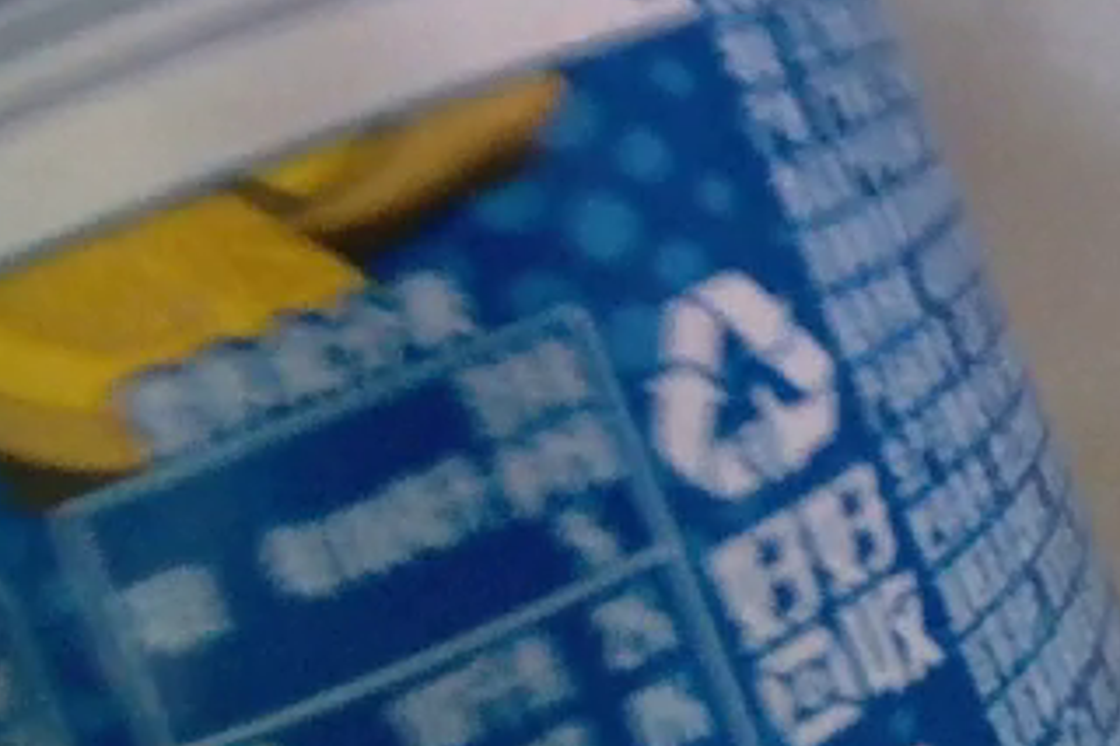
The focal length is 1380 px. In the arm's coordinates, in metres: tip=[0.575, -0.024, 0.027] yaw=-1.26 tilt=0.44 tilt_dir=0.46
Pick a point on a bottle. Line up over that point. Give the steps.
Bottle: pixel (400, 481)
Spot straight below the gripper: (688, 696)
Gap right in the image ~ -0.008 m
Gap up in the image ~ 0.024 m
Image right, in the arm's axes = (cos(yaw), sin(yaw)) = (cos(-1.26), sin(-1.26)) = (0.306, -0.952)
Image up, in the arm's axes = (-sin(yaw), cos(yaw)) = (0.952, 0.306)
Move = gap right * image right + gap up * image up = -0.008 * (0.306, -0.952) + 0.024 * (0.952, 0.306) = (0.020, 0.015) m
Goal = tip + move = (0.575, -0.024) + (0.020, 0.015) = (0.595, -0.009) m
Length of the move = sqrt(0.020**2 + 0.015**2) = 0.025 m
Already lined up (within 0.02 m)? 0.025 >= 0.02, so no
